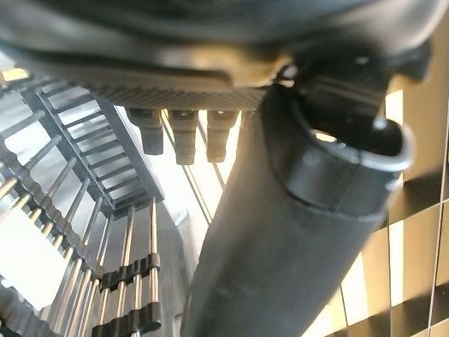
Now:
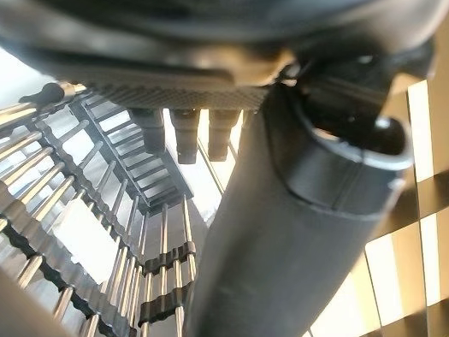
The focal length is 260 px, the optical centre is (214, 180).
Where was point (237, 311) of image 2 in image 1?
on the gripper
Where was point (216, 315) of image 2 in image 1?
on the gripper
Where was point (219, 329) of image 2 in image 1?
on the gripper
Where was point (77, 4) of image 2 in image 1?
on the gripper
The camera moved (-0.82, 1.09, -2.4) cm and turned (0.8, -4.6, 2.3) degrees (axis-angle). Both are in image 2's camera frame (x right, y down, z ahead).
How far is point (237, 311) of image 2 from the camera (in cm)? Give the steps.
Match in image 1: it moves with the camera, so can't triangulate
Depth by eye ≈ 6.7 cm
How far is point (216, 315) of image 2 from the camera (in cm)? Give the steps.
Match in image 1: it moves with the camera, so can't triangulate
Depth by eye ≈ 7.1 cm
